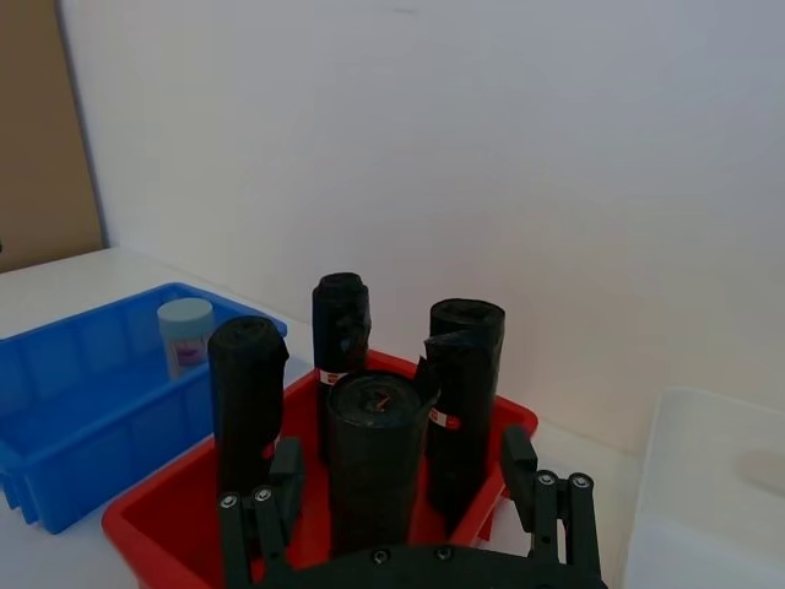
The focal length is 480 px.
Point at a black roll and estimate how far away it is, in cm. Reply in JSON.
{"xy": [247, 349], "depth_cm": 25.2}
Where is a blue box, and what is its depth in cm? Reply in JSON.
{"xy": [93, 447], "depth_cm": 32.8}
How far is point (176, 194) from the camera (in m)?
0.69
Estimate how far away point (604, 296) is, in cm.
40.3
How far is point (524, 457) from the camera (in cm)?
14.8
